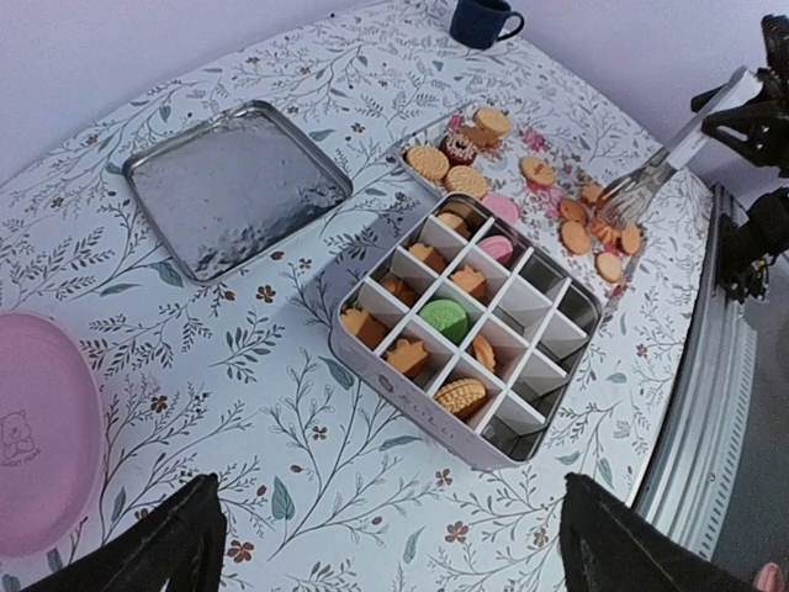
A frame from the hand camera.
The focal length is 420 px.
In the comparison of the rose-print cloth @ <220, 379> and the pink plate @ <51, 410>, the gripper's nearest is the rose-print cloth.
